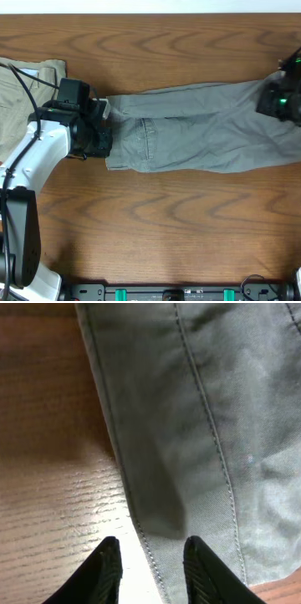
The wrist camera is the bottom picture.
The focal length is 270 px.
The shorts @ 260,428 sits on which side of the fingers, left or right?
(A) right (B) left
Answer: A
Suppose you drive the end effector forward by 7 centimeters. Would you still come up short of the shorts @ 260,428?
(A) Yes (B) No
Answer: B
